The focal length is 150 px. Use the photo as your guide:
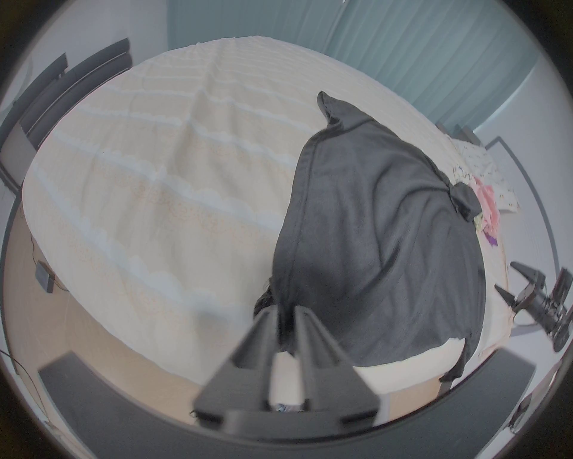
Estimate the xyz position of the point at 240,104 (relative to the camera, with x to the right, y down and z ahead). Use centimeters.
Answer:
(-6.4, -17.8, 17.9)

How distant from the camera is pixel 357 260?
12.1cm

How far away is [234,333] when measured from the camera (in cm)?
9.1

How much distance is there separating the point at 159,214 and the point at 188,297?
0.069 metres

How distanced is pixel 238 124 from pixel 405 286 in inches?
10.29

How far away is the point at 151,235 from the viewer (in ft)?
0.316

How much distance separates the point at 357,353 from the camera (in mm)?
101

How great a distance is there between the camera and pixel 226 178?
129mm

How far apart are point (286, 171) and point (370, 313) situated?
153mm

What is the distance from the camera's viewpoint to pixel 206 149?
135mm

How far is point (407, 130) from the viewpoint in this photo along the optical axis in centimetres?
35.0

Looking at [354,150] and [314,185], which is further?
[354,150]

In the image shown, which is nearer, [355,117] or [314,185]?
[314,185]

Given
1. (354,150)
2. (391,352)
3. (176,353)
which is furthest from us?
(354,150)

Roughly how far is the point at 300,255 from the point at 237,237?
50 mm

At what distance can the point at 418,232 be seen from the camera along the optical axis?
0.532 feet

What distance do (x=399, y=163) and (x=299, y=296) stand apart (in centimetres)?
25.6

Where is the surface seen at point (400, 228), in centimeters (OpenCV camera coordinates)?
(13.1, -0.1, 15.2)

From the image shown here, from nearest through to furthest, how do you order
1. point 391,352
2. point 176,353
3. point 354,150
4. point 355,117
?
1. point 176,353
2. point 391,352
3. point 354,150
4. point 355,117

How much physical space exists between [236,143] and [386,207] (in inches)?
7.10

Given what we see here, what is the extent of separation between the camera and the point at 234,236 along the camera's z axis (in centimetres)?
11.3

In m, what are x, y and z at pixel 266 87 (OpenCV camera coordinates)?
(-0.033, -0.256, 0.219)

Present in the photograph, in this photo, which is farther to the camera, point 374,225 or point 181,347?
point 374,225
